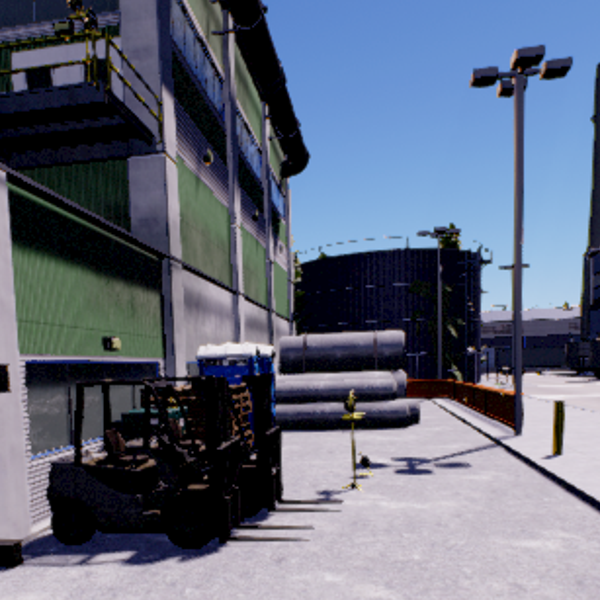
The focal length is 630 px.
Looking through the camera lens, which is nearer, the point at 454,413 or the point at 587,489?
the point at 587,489

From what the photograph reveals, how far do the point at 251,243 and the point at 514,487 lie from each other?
1874cm

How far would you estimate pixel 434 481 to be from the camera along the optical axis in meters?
11.8

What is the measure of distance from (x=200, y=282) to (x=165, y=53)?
597 centimetres

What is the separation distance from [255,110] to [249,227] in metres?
6.26

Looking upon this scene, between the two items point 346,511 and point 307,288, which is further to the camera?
point 307,288

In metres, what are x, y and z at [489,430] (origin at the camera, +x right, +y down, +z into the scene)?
(5.71, 4.08, 19.10)

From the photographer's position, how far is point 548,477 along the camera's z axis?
1200 centimetres

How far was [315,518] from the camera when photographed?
9.05 meters

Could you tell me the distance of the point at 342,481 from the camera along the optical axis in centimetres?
1204

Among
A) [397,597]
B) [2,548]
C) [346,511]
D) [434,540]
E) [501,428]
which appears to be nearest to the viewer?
[397,597]

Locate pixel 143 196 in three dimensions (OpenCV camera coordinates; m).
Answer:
(-3.89, -2.41, 15.92)

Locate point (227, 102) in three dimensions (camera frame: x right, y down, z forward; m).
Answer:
(-2.73, -6.82, 24.35)

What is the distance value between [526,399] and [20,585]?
30.9 meters

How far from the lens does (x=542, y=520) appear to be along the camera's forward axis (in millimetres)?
8724

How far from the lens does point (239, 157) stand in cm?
2643

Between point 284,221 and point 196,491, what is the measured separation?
32349 mm

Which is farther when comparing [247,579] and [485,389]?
[485,389]

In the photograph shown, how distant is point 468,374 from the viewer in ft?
195

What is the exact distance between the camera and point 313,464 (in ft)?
47.1

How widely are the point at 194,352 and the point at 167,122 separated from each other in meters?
6.00

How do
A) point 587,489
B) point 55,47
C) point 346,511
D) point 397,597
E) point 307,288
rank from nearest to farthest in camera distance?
point 397,597 < point 346,511 < point 587,489 < point 55,47 < point 307,288

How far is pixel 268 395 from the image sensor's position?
10066 millimetres
